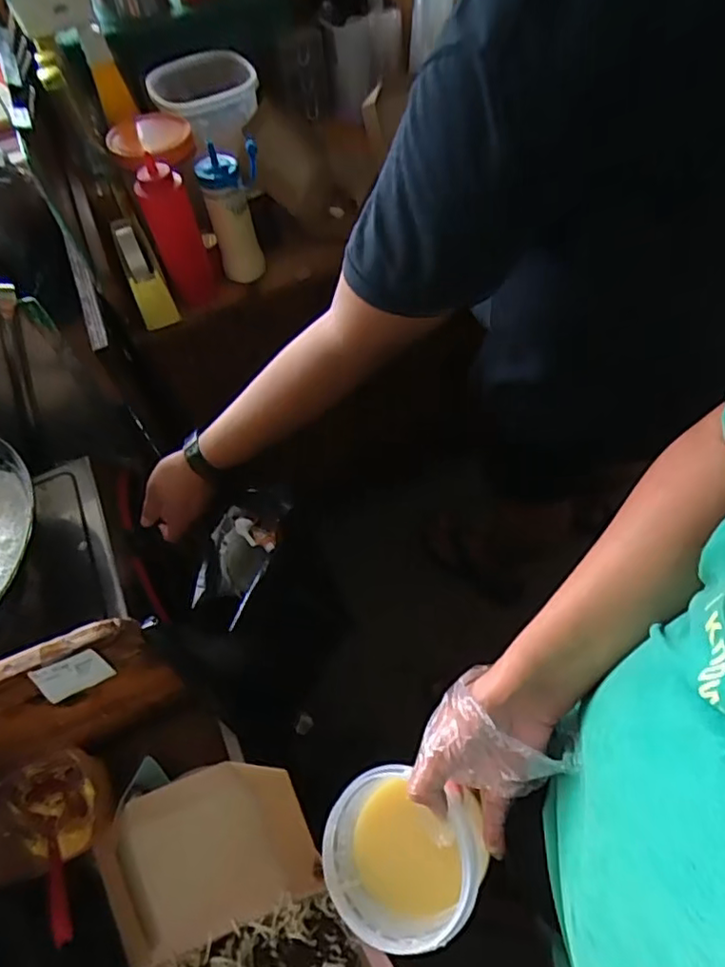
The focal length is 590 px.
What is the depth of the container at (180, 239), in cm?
86.8
